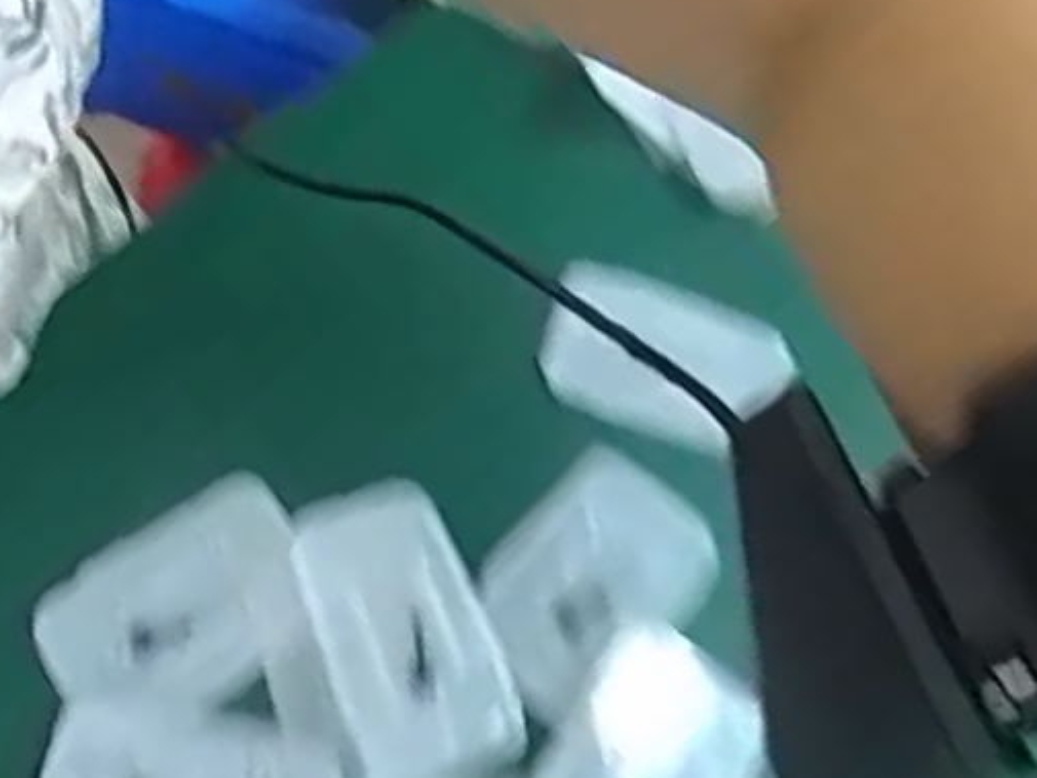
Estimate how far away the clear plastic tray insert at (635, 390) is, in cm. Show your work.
Endpoints: (550, 313), (778, 396)
Actual span ≈ 7.1 cm
Span in pixels = √((778 - 550)² + (396 - 313)²) = 243 px
Focal length ≈ 1300 px
Depth = focal length · actual span / span in pixels = 1300 · 7.1 / 243 = 38.0 cm
